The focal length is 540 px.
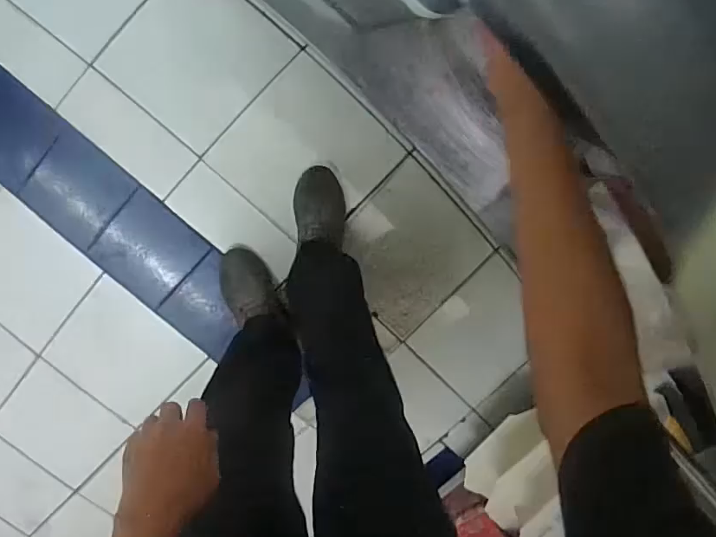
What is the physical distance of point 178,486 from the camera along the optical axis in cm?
38.9

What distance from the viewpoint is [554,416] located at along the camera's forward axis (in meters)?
0.337

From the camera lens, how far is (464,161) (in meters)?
0.983

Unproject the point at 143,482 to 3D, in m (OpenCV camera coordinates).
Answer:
(-0.168, 0.173, 0.380)

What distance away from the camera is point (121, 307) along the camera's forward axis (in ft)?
3.489

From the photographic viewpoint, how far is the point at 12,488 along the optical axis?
118.5 cm

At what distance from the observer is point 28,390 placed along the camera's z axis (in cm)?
109.0

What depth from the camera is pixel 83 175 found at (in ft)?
3.156

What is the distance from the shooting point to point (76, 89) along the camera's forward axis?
91.1 cm

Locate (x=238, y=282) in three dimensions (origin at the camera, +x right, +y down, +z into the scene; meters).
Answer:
(-0.245, 0.029, 1.084)

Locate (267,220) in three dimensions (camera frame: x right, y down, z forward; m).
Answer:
(-0.180, -0.097, 1.059)

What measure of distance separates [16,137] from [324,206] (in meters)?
0.663

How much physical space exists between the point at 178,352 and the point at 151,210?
324 mm

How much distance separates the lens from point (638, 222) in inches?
10.33
